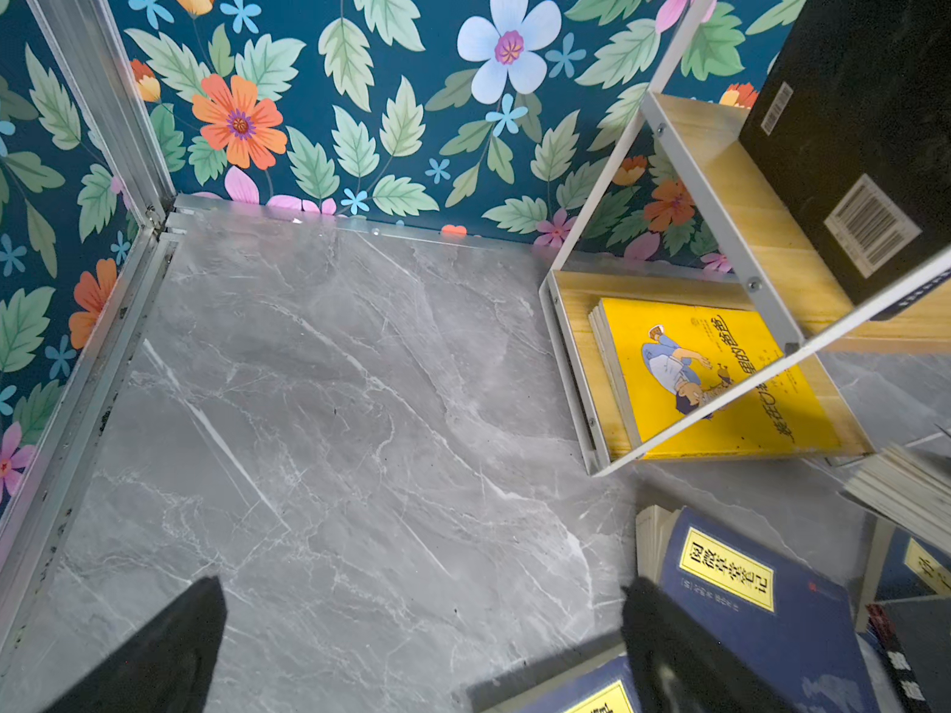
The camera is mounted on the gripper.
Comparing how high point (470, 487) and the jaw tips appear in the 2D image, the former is higher.
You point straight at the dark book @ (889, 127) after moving 21.6 centimeters to the right and 9.7 centimeters up.
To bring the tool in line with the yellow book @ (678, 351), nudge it right.
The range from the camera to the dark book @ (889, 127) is 18.8 centimeters.
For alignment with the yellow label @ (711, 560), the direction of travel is right.
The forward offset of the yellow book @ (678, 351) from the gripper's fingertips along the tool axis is 29.1 centimeters.
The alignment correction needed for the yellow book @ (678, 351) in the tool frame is 24.6 centimeters to the right and 7.2 centimeters down.
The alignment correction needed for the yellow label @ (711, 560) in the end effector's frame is 22.8 centimeters to the right and 18.2 centimeters down.
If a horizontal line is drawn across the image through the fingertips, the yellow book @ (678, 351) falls above it.
